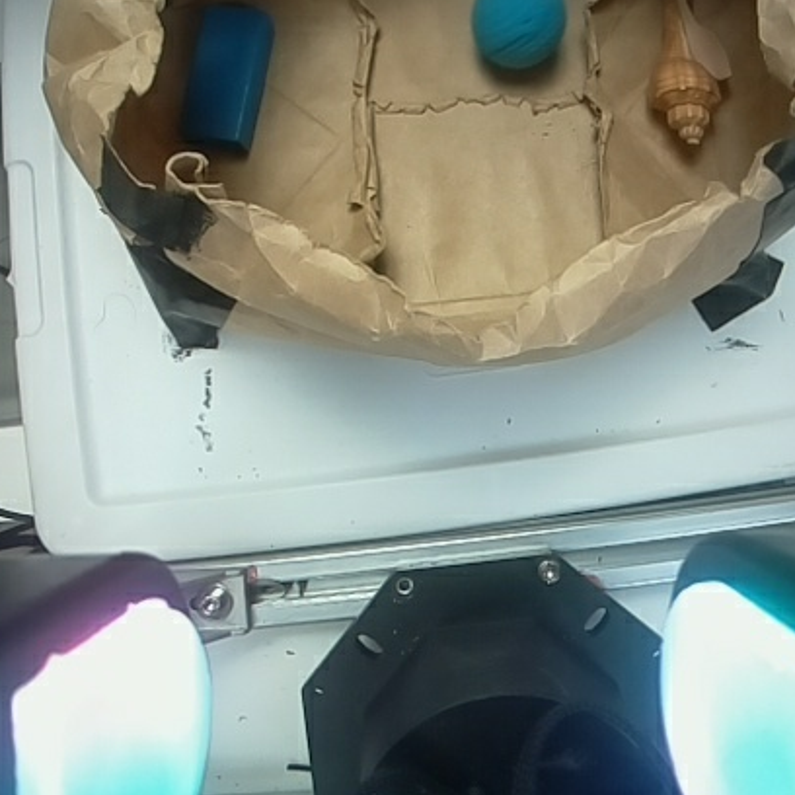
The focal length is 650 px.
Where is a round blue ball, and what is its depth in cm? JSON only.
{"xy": [519, 20], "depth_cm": 27.0}
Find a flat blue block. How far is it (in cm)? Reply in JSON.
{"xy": [225, 73], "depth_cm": 28.7}
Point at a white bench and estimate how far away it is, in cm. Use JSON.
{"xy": [458, 439], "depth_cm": 28.7}
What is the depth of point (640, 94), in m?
0.29
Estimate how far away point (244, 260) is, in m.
0.17
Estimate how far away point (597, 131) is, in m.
0.29
